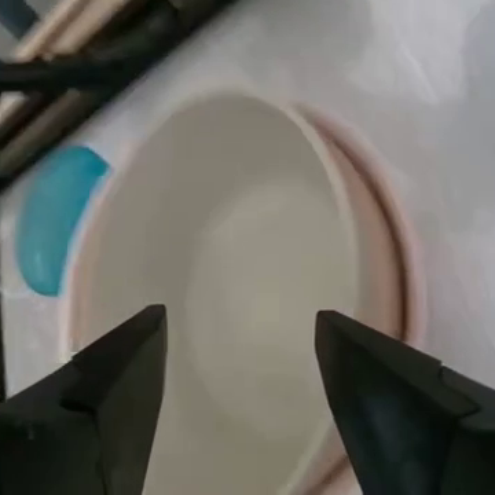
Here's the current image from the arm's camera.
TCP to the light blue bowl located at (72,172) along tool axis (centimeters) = 30
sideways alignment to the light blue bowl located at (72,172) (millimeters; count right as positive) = -129
